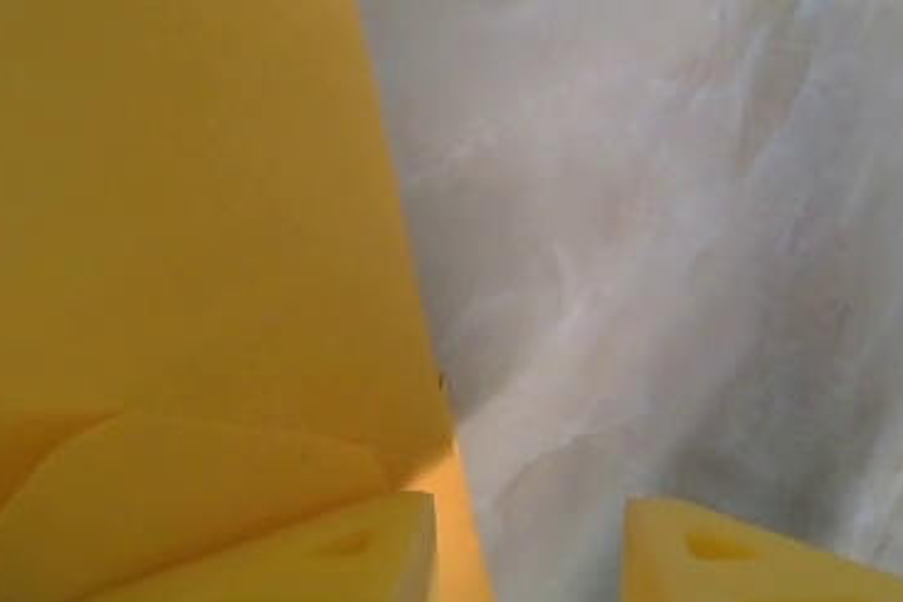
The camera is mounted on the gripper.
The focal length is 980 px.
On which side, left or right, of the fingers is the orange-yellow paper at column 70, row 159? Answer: left
